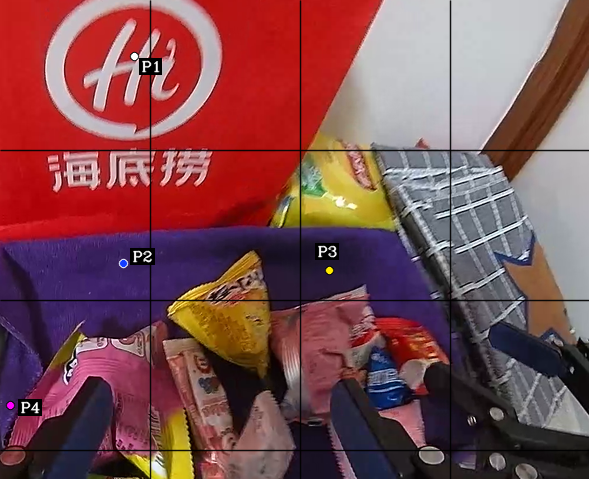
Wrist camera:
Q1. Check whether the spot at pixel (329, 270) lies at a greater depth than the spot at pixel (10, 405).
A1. Yes

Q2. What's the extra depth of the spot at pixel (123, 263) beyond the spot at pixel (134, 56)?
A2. 87 mm

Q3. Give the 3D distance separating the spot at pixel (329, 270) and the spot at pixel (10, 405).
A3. 252 mm

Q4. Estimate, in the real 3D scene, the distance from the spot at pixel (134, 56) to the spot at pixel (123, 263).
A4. 143 mm

